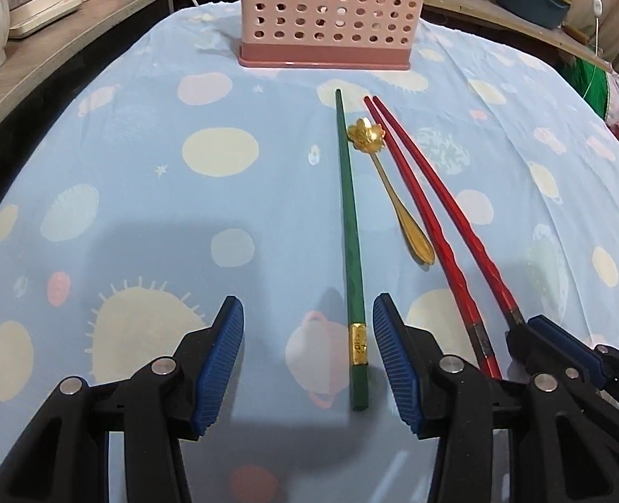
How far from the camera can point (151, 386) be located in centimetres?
7.0

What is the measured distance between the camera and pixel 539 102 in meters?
0.31

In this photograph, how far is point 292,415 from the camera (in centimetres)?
13.0

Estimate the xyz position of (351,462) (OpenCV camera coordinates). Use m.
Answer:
(0.017, 0.090, 0.119)

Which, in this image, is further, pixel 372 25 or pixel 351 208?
pixel 372 25

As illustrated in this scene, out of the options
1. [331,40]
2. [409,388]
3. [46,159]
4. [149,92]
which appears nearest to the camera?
[409,388]

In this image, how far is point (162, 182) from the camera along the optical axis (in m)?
0.19

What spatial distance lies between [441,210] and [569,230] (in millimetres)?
115

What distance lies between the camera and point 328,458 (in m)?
0.12

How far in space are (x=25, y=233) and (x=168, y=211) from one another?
4.39 inches

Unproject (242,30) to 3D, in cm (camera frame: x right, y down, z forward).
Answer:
(-6.4, -20.6, 25.8)

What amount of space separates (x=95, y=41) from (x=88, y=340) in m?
0.41

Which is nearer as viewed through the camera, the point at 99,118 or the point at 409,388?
the point at 409,388

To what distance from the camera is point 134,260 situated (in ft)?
0.53

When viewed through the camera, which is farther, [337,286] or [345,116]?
[345,116]

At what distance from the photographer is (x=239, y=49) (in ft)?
0.99

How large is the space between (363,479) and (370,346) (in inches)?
2.47

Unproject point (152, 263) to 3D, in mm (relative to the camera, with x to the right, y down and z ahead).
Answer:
(-83, 8, 162)

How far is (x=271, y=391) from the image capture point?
0.14 metres

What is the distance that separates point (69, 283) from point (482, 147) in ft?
1.01

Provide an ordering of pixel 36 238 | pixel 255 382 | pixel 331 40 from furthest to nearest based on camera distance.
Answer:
pixel 331 40
pixel 36 238
pixel 255 382

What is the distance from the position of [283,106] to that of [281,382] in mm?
201

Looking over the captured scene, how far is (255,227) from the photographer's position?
18.1 centimetres
